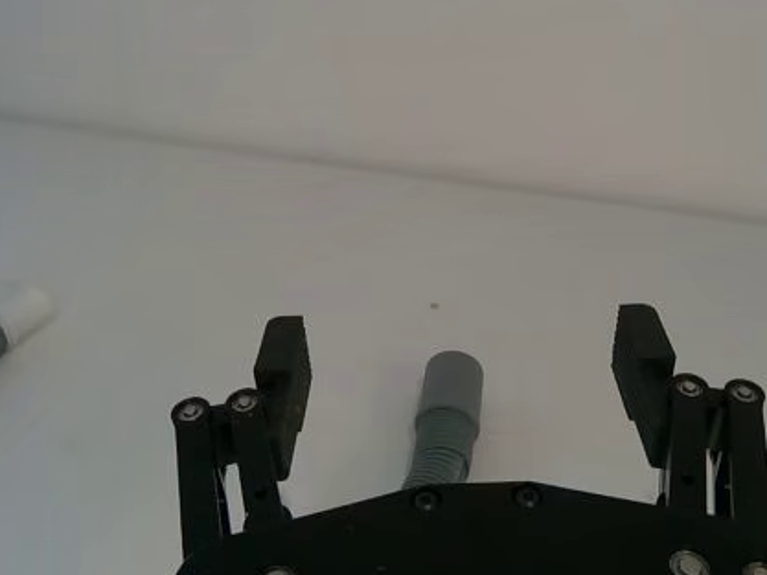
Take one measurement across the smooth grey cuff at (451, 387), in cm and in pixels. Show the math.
Physical size: about 2.6 cm
Opposite edges: (424, 383), (480, 393)
Apparent size = sqrt((480 - 424)^2 + (393 - 383)^2) = 57 px
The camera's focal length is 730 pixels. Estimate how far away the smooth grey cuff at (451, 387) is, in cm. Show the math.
Distance = focal length * physical size / apparent size = 730 * 2.6 / 57 = 33.3 cm
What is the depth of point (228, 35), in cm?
55.0
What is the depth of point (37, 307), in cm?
39.9
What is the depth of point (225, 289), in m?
0.429
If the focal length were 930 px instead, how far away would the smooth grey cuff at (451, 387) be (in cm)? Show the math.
Distance = focal length * physical size / apparent size = 930 * 2.6 / 57 = 42.4 cm
